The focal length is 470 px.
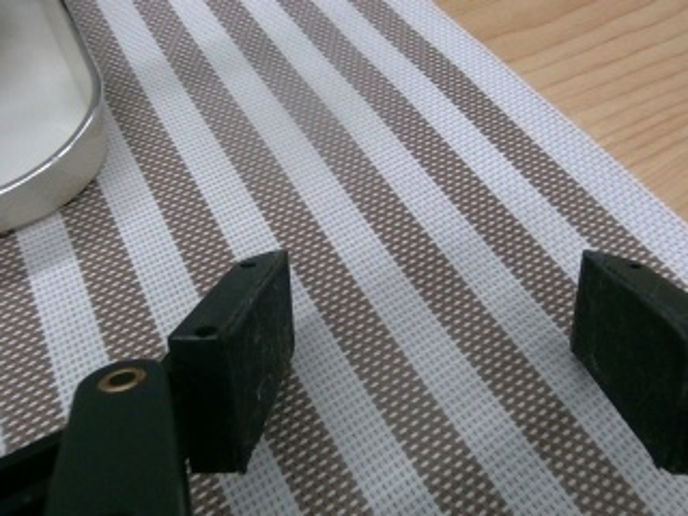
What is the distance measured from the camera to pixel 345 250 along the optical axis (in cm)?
11.9

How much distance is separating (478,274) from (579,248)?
0.03 m

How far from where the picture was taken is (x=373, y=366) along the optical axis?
0.10m

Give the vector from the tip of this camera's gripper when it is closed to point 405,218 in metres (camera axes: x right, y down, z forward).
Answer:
(-0.004, -0.017, 0.012)

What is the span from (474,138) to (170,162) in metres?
0.09

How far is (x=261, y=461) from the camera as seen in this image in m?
0.10

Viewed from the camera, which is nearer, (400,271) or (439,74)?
(400,271)

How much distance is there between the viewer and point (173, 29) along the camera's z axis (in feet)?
0.55

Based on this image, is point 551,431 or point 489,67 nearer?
point 551,431

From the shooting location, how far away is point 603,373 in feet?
0.26

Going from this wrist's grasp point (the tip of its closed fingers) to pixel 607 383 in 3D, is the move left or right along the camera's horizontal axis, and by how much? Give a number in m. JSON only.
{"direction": "right", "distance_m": 0.025}

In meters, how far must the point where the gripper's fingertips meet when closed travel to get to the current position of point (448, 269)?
0.007

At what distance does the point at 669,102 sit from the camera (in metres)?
0.14

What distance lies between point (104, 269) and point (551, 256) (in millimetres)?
112

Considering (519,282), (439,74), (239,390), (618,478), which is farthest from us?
(439,74)

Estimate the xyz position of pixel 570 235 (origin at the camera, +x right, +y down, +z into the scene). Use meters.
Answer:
(0.060, -0.006, 0.117)

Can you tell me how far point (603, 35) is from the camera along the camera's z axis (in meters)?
0.16

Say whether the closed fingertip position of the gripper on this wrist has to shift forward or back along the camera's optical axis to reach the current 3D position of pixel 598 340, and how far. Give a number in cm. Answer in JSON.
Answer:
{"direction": "back", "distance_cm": 3.1}

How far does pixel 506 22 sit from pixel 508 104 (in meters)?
0.04

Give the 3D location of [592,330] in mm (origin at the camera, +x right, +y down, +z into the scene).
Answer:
(46, 13, 82)

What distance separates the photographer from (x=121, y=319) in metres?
0.11

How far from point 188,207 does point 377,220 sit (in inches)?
2.01

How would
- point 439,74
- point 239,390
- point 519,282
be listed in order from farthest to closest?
point 439,74 > point 519,282 > point 239,390

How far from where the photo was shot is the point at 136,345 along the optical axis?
0.362 ft

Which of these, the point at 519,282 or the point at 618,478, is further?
the point at 519,282

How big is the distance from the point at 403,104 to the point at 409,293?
6.5 centimetres

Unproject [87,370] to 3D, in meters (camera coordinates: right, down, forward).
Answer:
(-0.057, 0.025, 0.108)
